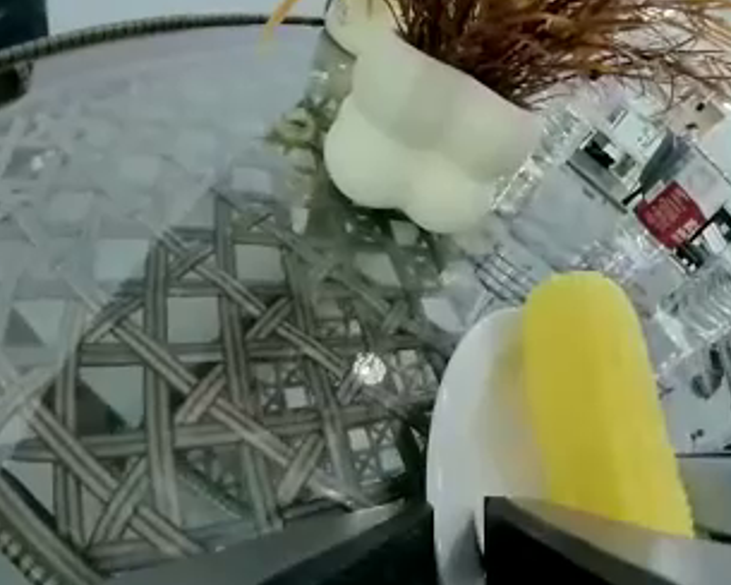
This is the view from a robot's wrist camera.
dark woven lattice (x, y): (147, 365)
depth to the lumpy white vase at pixel (418, 147): 0.16 meters
